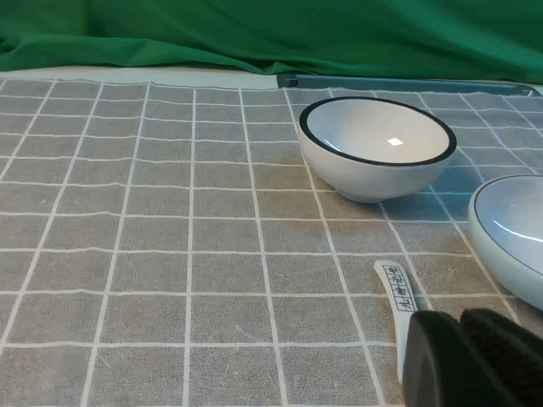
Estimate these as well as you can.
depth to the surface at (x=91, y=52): 22.4in
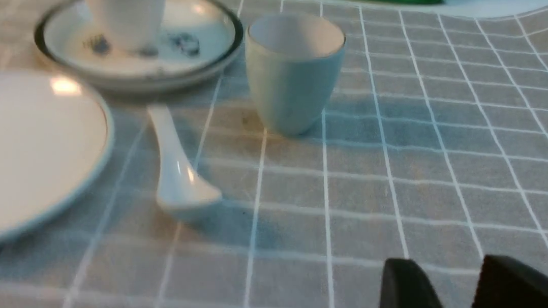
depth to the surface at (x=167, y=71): 16.6in
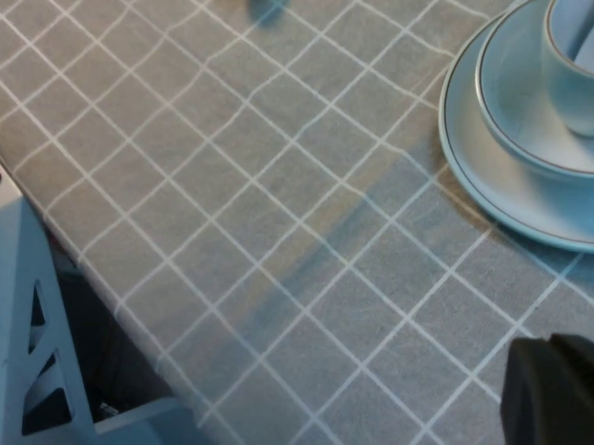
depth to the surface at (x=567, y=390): 3.7in
